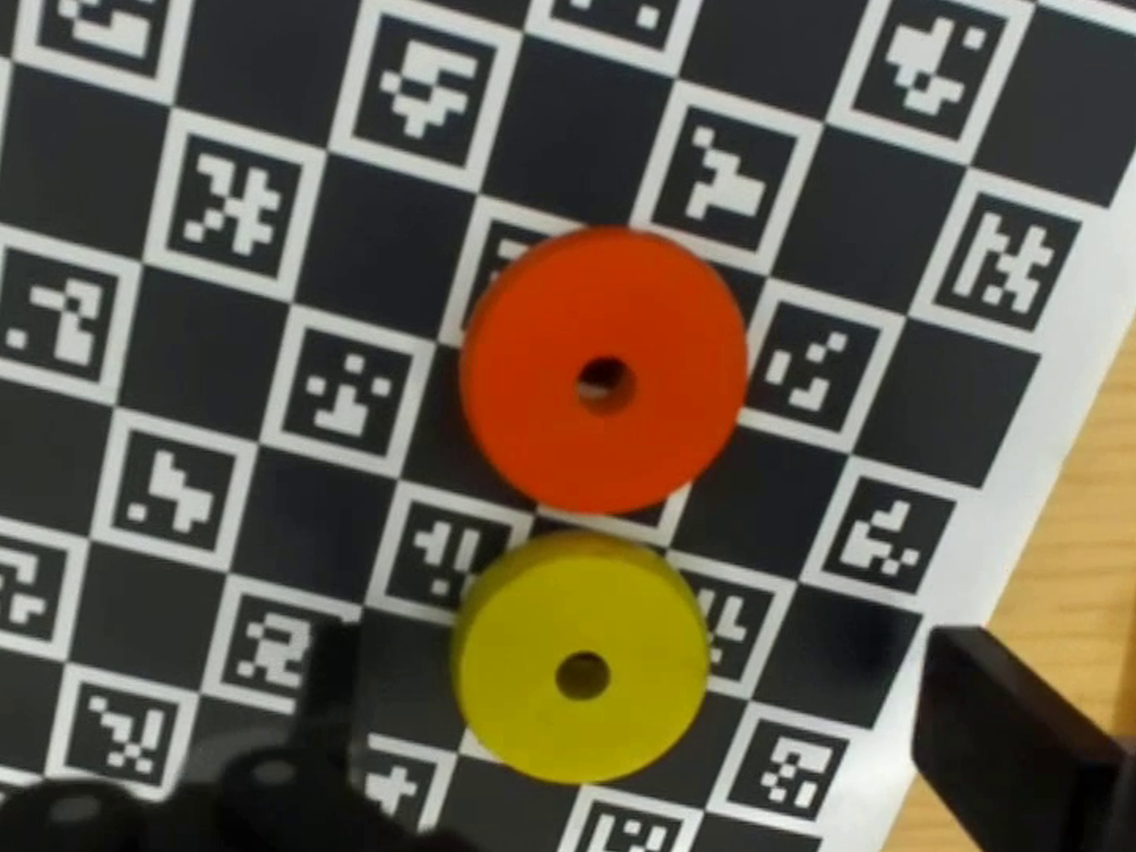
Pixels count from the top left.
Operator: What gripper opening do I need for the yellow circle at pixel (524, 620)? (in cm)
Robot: It's about 3.6 centimeters across.
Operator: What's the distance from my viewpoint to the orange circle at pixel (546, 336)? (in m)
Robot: It's about 0.146 meters away.
